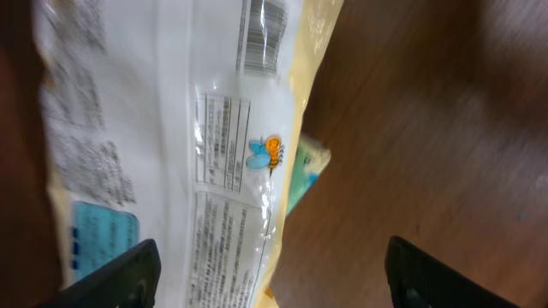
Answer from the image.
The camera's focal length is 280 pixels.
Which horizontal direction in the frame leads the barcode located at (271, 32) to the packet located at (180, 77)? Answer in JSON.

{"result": "left"}

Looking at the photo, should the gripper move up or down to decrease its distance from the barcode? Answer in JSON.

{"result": "up"}

